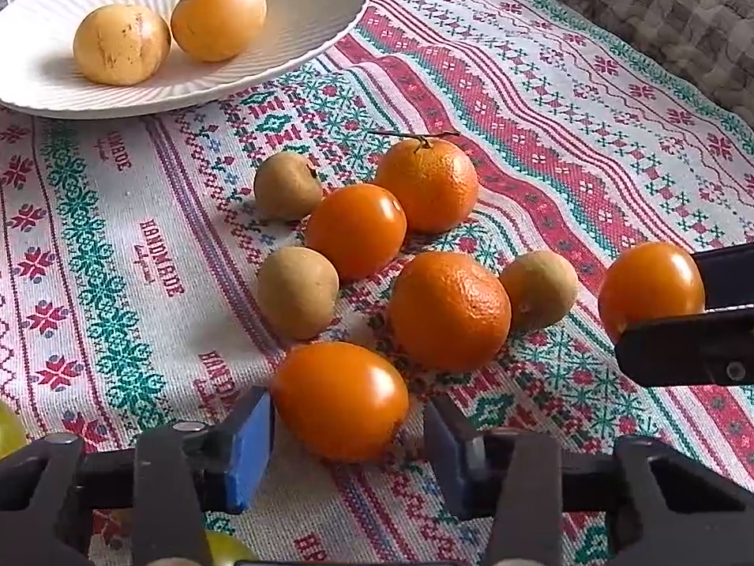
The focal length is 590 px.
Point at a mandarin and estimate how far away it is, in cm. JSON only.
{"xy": [446, 309], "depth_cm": 16.4}
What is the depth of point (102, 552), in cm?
13.5
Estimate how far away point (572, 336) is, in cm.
18.7
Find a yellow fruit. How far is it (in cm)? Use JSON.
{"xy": [218, 16], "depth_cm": 26.5}
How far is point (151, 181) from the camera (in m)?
0.234
